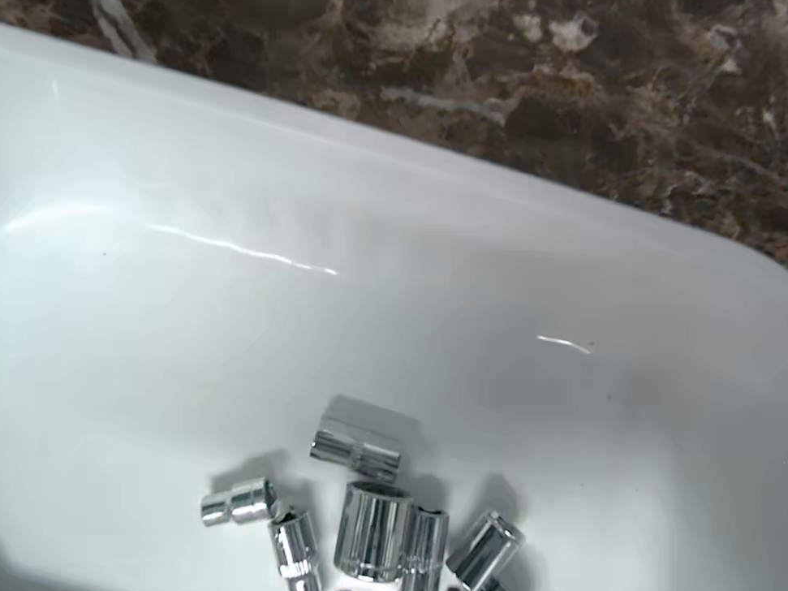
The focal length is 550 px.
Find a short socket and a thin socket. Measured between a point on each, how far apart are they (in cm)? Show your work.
Short socket: at (368, 550), depth ~ 15.6 cm
Thin socket: at (493, 540), depth ~ 15.9 cm
Offset in the image plane ~ 3.6 cm
Depth offset = 15.9 - 15.6 = 0.3 cm
Straight-line distance = sqrt(offset in the image plane**2 + depth offset**2) = sqrt(3.6**2 + 0.3**2) = 3.6 cm
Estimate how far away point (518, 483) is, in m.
0.164
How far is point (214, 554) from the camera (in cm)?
15.8
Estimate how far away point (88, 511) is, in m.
0.156
